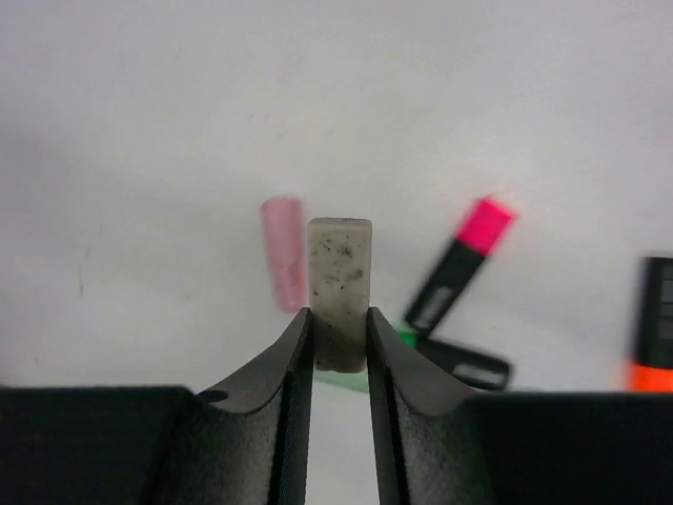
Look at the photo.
| pixel (21, 185) distance from lens | 330 millimetres |
| farther from camera (pixel (367, 280) vs pixel (313, 142)) | Pixel (313, 142) |
| pixel (285, 53) camera depth | 287 millimetres |
